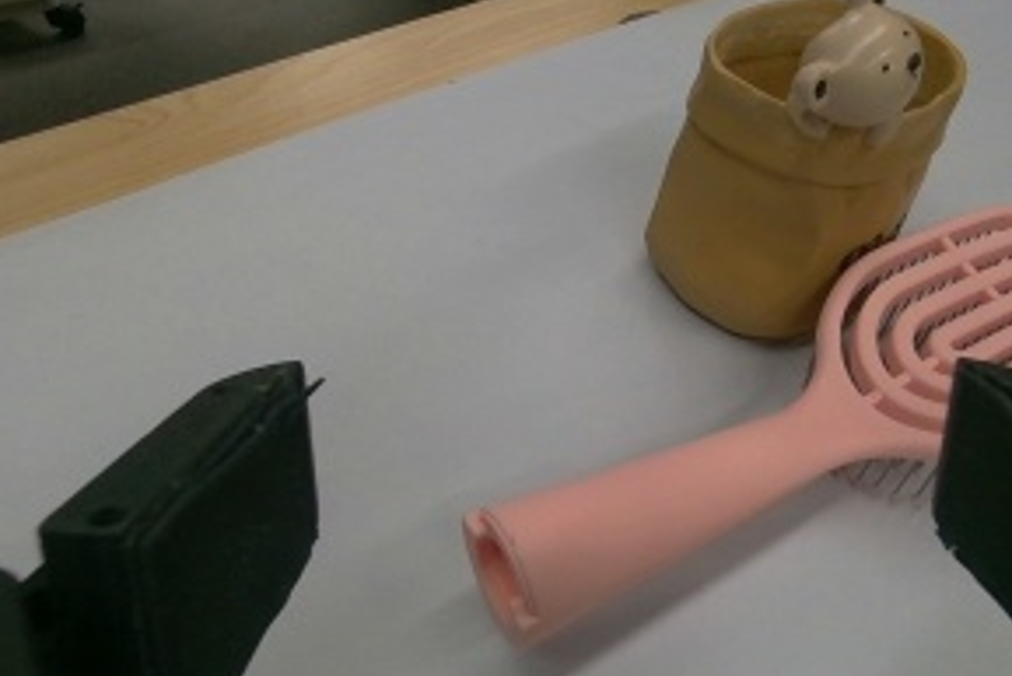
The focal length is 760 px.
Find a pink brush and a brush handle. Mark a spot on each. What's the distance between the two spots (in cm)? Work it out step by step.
Pink brush: at (992, 292), depth ≈ 21.4 cm
Brush handle: at (579, 537), depth ≈ 15.9 cm
Gap across the image ≈ 13.2 cm
Depth gap = 21.4 − 15.9 = 5.5 cm
Distance = √(gap across the image² + depth gap²) = √(13.2² + 5.5²) = 14.3 cm
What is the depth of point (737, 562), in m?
0.19
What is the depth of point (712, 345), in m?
0.24
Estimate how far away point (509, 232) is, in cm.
27.3
